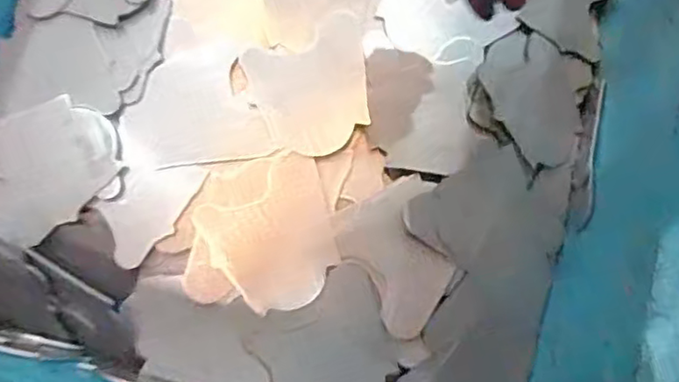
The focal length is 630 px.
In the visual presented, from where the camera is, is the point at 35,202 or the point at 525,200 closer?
the point at 35,202

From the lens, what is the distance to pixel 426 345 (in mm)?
633

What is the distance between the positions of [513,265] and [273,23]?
1.178 ft

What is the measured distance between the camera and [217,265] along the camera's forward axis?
1.975 feet

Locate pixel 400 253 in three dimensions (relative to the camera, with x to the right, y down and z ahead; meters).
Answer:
(0.061, 0.062, 0.623)

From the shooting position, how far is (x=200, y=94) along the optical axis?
633 millimetres

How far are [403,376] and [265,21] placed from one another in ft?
1.279

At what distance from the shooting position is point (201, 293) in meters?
0.598

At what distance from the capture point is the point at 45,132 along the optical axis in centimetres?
60.7

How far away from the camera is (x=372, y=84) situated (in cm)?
64.9

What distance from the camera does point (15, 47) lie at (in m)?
0.621

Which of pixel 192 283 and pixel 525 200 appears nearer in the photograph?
pixel 192 283

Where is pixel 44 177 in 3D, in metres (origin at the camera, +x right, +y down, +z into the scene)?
(-0.282, -0.013, 0.604)

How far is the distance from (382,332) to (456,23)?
33.7 centimetres

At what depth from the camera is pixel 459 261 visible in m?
0.644

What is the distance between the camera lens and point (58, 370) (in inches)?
21.96

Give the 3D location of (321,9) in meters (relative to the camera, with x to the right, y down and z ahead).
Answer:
(-0.019, -0.193, 0.661)

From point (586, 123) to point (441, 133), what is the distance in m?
0.185

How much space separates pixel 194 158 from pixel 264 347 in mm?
196

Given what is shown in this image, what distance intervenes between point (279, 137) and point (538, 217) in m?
0.287
